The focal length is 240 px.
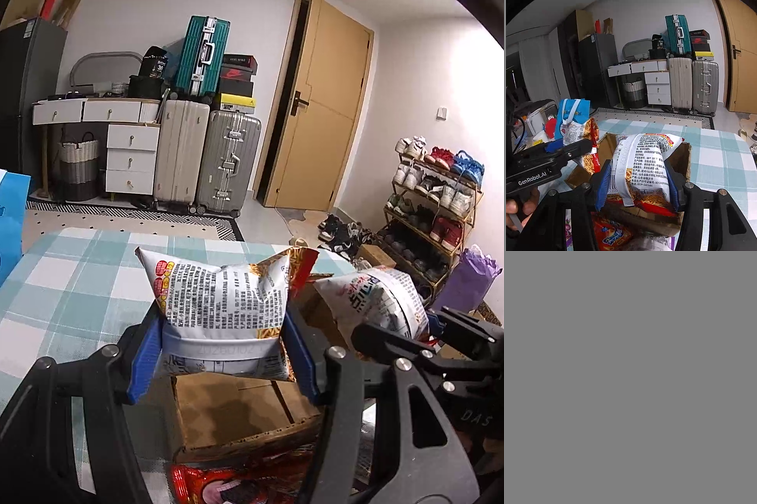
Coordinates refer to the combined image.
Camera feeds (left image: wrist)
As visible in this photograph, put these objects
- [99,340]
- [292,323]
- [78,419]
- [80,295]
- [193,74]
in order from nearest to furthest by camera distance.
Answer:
[292,323]
[78,419]
[99,340]
[80,295]
[193,74]

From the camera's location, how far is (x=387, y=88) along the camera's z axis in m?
1.998

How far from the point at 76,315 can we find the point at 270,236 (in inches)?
68.53

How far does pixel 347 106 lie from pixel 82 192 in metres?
2.973

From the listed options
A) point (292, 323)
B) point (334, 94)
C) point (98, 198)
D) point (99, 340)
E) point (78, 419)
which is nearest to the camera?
point (292, 323)

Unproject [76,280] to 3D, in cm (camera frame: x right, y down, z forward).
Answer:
(-33.8, 5.9, 37.2)

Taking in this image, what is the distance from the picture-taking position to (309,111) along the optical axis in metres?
2.175

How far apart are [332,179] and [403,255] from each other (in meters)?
1.363

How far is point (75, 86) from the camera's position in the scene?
1.280m

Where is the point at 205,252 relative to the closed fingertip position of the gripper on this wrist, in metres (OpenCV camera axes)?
(-0.095, -0.028, 0.441)

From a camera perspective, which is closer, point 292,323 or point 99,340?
point 292,323

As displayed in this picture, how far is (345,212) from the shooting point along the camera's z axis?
9.423ft

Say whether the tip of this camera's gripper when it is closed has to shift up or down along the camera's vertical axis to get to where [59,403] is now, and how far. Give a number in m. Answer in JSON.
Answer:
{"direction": "down", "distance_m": 0.020}

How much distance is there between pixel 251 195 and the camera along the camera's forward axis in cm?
267.7

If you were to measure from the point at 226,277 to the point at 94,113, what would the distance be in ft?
6.860

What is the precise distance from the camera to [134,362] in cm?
6.5

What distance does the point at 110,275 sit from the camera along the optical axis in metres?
0.414

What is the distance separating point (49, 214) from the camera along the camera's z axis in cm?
145.9

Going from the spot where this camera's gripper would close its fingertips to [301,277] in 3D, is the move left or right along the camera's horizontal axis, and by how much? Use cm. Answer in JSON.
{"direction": "right", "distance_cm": 4.3}

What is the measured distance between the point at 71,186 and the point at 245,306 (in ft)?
7.593

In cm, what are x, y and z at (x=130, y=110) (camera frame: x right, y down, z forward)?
(-92.9, -112.7, 146.2)

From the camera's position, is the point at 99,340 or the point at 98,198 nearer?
the point at 99,340

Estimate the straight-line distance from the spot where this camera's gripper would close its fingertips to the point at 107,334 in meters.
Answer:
0.290

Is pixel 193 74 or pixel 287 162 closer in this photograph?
pixel 193 74

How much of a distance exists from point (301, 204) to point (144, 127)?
1951 mm

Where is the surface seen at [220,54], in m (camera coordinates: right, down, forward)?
(-0.196, -1.574, 1.421)

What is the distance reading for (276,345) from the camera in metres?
0.101
